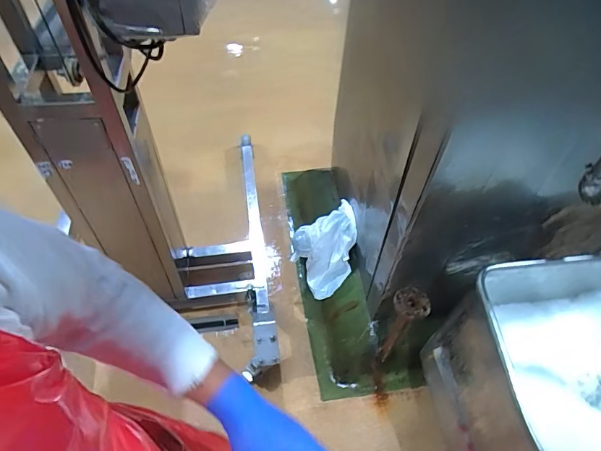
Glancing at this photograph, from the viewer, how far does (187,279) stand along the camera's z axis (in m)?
1.664

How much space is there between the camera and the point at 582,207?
977 mm

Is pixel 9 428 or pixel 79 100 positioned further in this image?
pixel 79 100

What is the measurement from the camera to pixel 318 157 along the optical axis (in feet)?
6.374

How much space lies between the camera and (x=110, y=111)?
2.798 ft

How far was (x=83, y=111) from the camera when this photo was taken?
852 mm

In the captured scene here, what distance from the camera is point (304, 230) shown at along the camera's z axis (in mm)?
1489

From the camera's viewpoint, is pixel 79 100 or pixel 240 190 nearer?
pixel 79 100

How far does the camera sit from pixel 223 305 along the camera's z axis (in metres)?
1.554

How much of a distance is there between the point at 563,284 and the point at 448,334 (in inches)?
12.76

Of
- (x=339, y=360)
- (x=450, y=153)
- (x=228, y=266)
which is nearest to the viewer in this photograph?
(x=450, y=153)

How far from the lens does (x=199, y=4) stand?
680mm

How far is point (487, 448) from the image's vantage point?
873 mm

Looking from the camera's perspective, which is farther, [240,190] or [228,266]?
[240,190]

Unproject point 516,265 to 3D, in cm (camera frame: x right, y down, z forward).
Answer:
(50.0, 9.3, 91.8)

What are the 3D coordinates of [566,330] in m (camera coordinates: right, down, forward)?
(0.711, 0.281, 1.048)

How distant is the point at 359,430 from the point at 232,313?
0.613 meters

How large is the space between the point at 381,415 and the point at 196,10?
1270mm

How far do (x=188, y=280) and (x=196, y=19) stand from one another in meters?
1.150

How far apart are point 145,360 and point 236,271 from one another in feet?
4.148

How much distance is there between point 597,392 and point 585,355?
0.305 ft

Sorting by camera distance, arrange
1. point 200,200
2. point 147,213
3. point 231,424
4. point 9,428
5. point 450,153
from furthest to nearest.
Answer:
point 200,200, point 147,213, point 450,153, point 231,424, point 9,428

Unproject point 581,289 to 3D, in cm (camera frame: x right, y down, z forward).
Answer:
(76.8, 17.4, 106.9)
